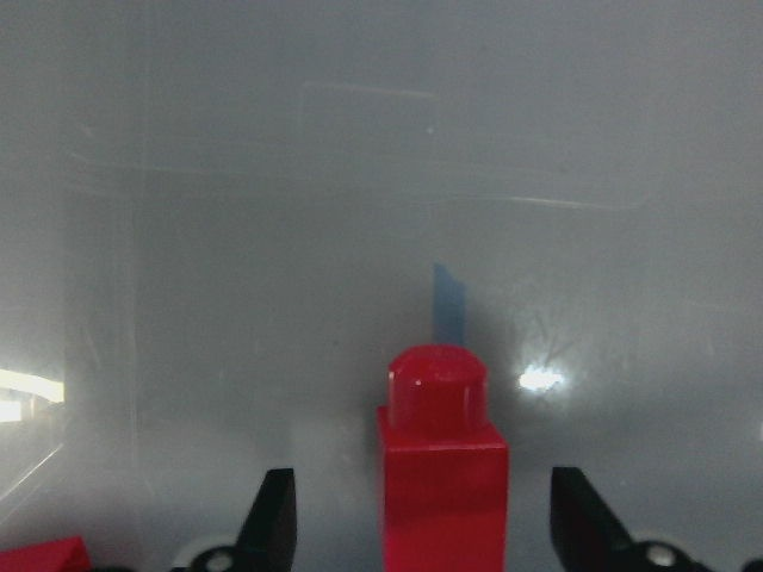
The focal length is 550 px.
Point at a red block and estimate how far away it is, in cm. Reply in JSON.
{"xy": [444, 453], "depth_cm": 13.6}
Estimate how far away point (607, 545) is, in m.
0.113
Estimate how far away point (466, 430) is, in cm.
14.0
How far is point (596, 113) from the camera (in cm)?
16.3
